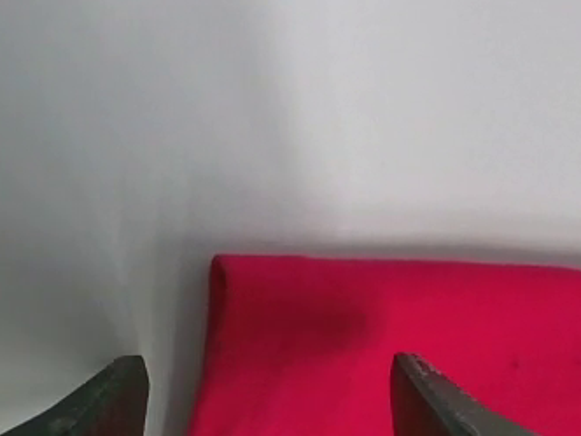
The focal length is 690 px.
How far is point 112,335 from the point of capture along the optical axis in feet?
0.482

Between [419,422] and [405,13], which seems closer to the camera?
[419,422]

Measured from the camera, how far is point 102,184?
0.140 metres

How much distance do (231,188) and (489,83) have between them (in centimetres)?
7.0

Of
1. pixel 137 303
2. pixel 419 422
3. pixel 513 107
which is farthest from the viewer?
pixel 513 107

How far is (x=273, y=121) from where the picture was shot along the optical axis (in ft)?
0.499

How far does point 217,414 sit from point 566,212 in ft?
0.362

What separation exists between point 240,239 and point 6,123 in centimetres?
5.4

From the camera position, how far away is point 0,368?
5.45 inches

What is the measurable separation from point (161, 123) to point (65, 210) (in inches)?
1.04

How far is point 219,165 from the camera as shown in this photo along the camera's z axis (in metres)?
0.149

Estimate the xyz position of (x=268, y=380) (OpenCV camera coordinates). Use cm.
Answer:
(-0.5, 3.8, 15.8)

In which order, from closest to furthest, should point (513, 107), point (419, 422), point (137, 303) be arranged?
point (419, 422) < point (137, 303) < point (513, 107)

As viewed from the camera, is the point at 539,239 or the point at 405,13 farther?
the point at 539,239

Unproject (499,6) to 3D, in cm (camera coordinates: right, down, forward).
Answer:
(4.9, -5.0, 16.9)

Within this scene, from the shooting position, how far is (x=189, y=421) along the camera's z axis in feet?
0.505

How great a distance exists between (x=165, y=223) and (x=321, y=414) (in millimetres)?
62

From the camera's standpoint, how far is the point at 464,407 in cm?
11.0

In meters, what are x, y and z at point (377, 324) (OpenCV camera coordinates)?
(0.021, 0.026, 0.168)

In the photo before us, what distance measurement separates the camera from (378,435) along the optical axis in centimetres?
17.6

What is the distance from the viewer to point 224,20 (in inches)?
5.64

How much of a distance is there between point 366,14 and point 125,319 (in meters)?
0.085

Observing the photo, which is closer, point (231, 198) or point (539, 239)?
point (231, 198)
